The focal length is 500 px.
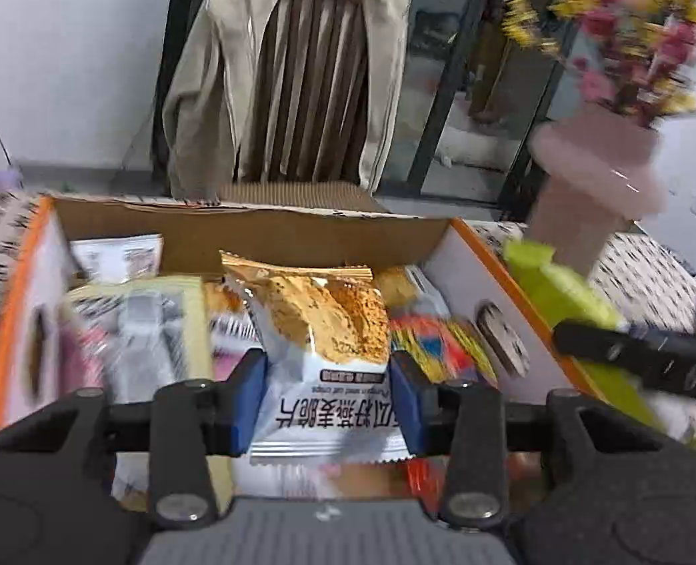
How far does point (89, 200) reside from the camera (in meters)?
0.301

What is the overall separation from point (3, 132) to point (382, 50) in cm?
127.3

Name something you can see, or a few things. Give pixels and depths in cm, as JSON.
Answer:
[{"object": "orange-and-white packet", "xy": [319, 351], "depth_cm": 13.5}, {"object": "open box", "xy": [479, 264], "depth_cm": 38.3}]

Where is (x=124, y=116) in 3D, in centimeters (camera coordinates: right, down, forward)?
(-76.1, -55.5, 150.5)

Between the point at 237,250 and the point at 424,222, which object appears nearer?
the point at 237,250

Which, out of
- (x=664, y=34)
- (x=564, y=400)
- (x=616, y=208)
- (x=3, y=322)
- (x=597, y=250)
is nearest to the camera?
(x=564, y=400)

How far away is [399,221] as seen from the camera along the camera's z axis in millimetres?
396

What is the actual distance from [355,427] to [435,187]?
2368 millimetres

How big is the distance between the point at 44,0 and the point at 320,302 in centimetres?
161.3

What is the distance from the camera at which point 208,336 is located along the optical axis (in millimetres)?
275

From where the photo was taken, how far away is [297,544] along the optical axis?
5.5 centimetres

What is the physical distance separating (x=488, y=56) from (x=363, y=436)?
3795mm

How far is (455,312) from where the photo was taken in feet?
1.304

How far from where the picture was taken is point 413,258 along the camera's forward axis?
0.423 meters

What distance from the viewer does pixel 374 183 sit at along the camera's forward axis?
1.323 m

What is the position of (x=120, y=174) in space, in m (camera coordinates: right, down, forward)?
(-0.813, -0.377, 1.620)

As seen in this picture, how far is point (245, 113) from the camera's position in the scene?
0.998m

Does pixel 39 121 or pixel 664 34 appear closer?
pixel 664 34
